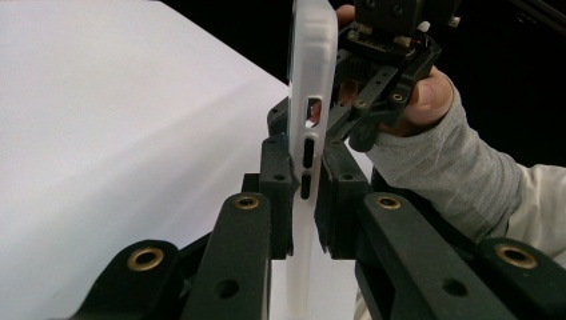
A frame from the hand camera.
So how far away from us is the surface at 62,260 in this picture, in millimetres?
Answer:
183
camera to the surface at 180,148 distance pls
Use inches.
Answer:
11.9
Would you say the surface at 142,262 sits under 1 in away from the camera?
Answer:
No.
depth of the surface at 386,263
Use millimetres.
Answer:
61
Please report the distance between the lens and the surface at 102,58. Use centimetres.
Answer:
34.5
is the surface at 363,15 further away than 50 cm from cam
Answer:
No.
